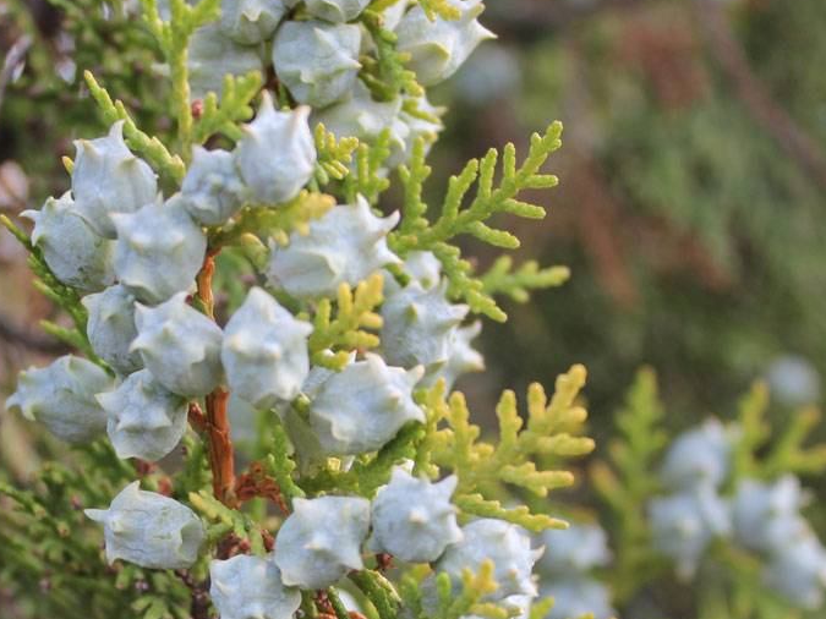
Measure the straight-line distance from the tree branch seen at (x=797, y=137) to the immature cone seen at (x=334, y=251). Round it. I'd say 26cm.
What depth does the camera see the reddish-brown stem seen at (x=218, y=407) at? Round it. Roughly 19cm from the viewpoint.
Depth order question: does the immature cone seen at (x=334, y=251) come after the tree branch seen at (x=797, y=137) going away from the camera? True or false? false
Estimate, in the real 3D scene, the distance from the spot at pixel (x=53, y=532) to the reddish-brown stem seen at (x=218, y=407). Round it. Just about 3cm.
